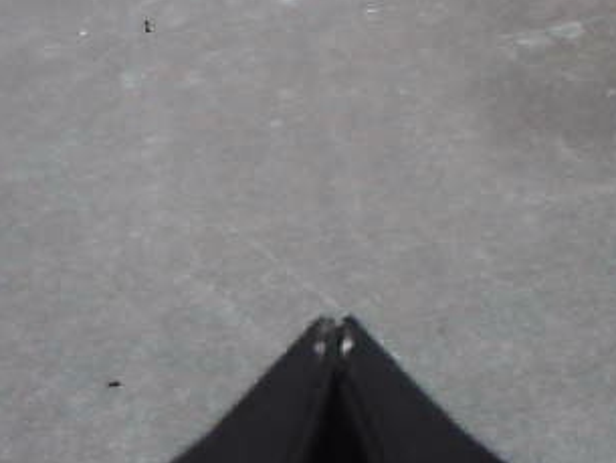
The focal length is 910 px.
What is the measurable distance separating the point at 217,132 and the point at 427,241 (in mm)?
114

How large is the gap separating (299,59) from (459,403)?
211 mm

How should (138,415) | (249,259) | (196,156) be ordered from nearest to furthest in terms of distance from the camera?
(138,415) → (249,259) → (196,156)

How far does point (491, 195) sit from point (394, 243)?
0.140 ft

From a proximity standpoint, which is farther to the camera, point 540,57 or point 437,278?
point 540,57

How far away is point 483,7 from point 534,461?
0.262 metres

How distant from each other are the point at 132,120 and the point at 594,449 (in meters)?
0.240

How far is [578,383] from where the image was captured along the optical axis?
260 mm

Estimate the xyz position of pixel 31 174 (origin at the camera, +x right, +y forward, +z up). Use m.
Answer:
(-0.111, 0.373, 0.023)

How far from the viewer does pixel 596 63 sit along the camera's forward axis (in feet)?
1.277

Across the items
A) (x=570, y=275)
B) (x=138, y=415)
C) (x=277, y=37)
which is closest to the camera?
(x=138, y=415)

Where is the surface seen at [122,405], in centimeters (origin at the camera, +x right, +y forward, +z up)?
(-5.4, 27.6, -5.1)

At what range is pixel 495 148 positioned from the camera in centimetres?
35.1

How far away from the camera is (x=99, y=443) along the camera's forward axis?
265mm

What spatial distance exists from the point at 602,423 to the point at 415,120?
160 millimetres

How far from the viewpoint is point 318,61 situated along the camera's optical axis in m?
0.418

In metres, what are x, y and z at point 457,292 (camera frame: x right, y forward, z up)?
(0.048, 0.293, -0.019)

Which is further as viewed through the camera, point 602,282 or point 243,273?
point 243,273

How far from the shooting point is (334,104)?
1.275 ft

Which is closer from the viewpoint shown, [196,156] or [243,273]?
[243,273]

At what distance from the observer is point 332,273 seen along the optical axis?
0.307 metres

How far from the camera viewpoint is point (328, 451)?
11.6cm

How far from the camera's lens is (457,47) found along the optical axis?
16.29 inches
